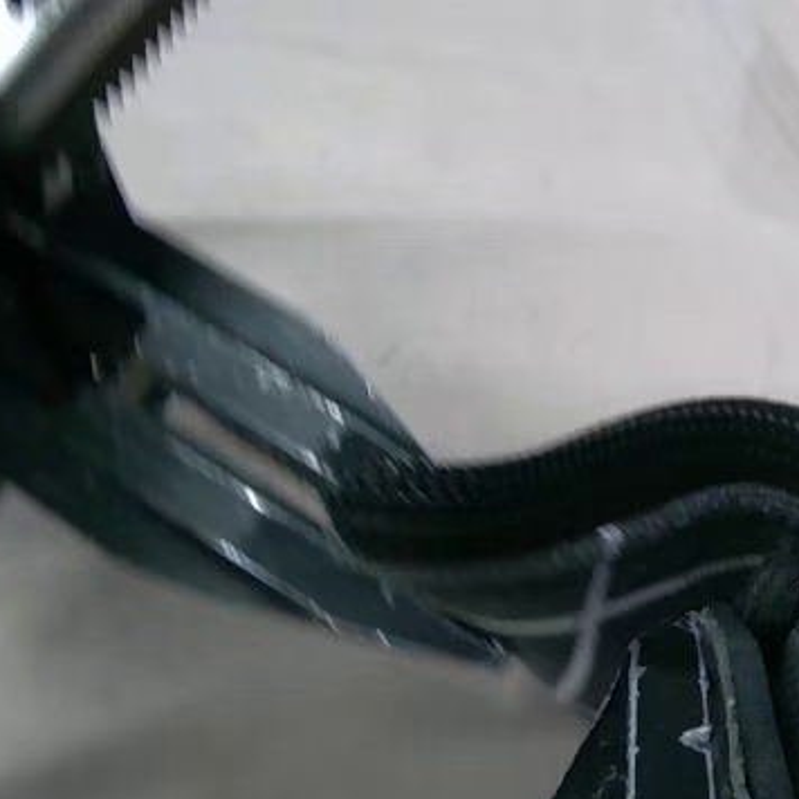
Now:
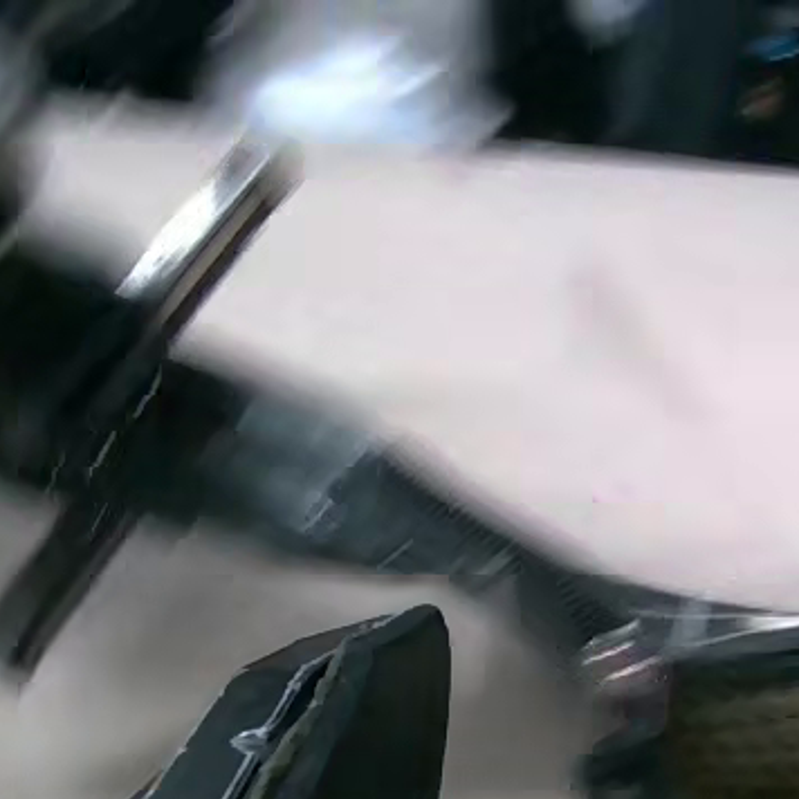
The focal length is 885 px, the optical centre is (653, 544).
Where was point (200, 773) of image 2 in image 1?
on the gripper
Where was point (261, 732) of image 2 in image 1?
on the gripper
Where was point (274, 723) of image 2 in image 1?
on the gripper
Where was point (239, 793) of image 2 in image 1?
on the gripper
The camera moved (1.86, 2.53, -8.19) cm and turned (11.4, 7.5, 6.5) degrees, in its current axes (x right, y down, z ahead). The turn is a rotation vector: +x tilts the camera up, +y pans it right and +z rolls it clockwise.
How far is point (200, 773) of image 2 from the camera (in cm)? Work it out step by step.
In image 1: it moves with the camera, so can't triangulate
Depth ≈ 6.4 cm
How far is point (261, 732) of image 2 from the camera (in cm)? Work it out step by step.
In image 1: it moves with the camera, so can't triangulate
Depth ≈ 6.7 cm
